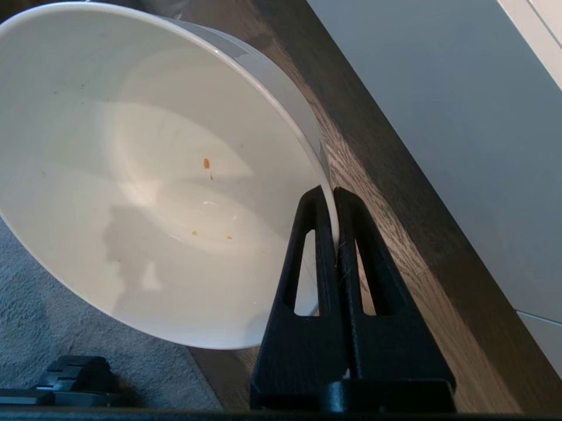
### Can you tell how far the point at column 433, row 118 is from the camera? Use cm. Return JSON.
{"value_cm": 44.0}

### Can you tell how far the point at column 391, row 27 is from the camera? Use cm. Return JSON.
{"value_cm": 41.1}

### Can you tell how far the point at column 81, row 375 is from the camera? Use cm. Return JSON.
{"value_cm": 55.9}

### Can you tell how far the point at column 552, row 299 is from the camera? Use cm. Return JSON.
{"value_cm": 41.8}

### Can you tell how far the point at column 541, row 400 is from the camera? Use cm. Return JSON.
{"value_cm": 62.5}

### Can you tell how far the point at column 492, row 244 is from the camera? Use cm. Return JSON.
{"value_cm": 48.5}

